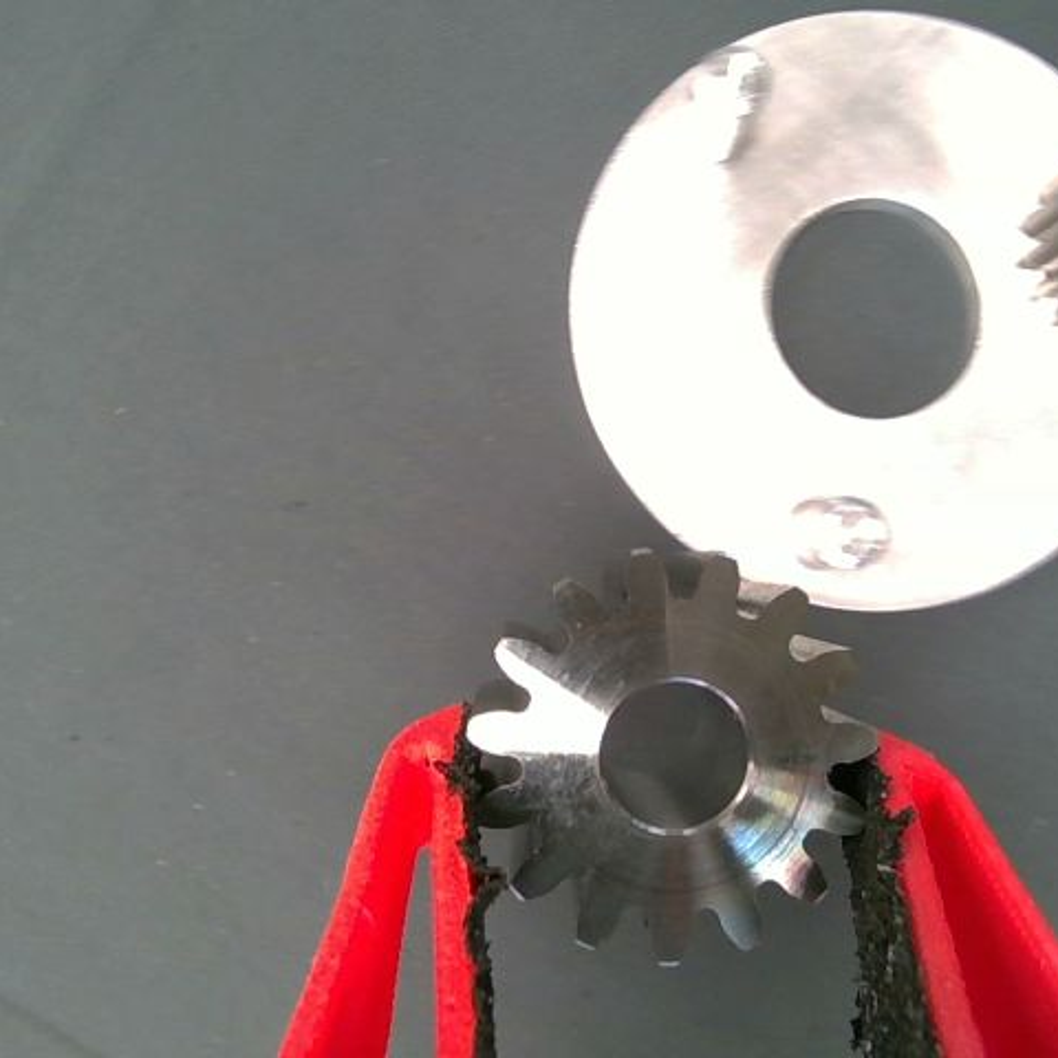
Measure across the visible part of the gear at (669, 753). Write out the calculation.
Physical span ~ 3.6 cm
Edges: (617, 600), (734, 942)
Span in pixels = sqrt((734 - 617)**2 + (942 - 600)**2) = 361 px
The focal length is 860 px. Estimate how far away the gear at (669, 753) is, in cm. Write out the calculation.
Depth = focal length * physical span / span in pixels = 860 * 3.6 / 361 = 8.6 cm
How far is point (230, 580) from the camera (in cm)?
19.3
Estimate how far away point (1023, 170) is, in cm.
19.1
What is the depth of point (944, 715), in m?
0.195
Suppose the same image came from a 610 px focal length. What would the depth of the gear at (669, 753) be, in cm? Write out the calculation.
Depth = focal length * physical span / span in pixels = 610 * 3.6 / 361 = 6.1 cm
